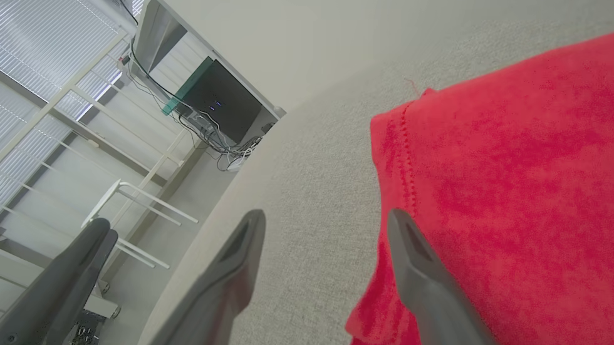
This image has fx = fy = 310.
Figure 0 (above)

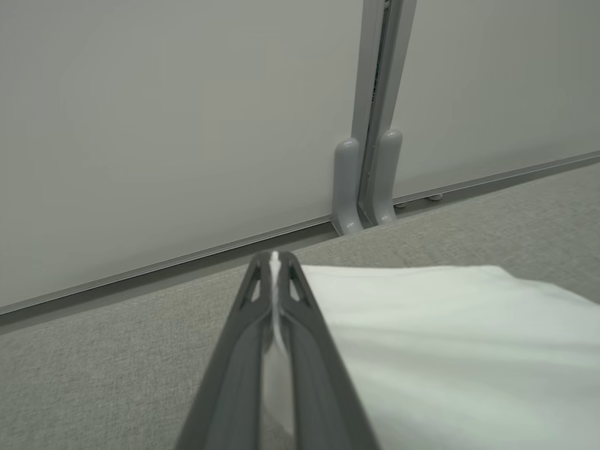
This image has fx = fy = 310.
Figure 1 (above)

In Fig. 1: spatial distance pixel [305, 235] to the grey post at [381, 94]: 0.28 metres
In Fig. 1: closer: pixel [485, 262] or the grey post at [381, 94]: pixel [485, 262]
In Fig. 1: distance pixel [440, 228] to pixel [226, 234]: 0.40 metres
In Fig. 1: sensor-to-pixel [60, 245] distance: 0.44 metres
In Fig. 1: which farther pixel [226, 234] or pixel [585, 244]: pixel [226, 234]
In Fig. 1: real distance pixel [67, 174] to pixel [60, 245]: 0.14 metres
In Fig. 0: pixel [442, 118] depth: 0.11 metres
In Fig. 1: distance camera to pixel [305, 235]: 0.61 metres
